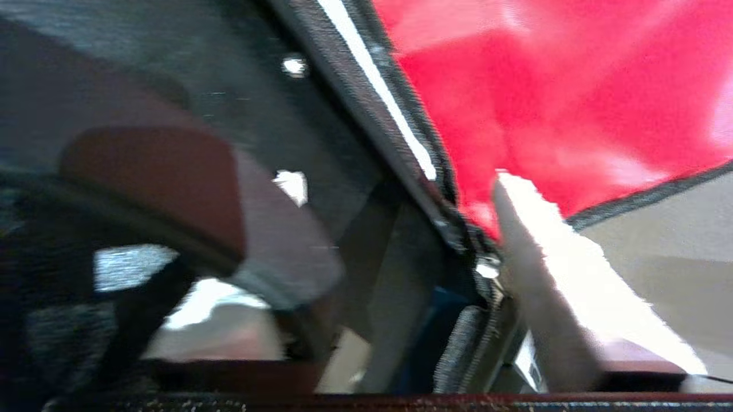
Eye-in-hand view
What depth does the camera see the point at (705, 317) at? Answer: 36.5 cm.
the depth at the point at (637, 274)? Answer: 37.0 cm.
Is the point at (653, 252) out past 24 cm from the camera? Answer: Yep.
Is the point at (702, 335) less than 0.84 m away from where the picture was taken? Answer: Yep.
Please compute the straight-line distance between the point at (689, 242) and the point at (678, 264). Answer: 3.8 cm.
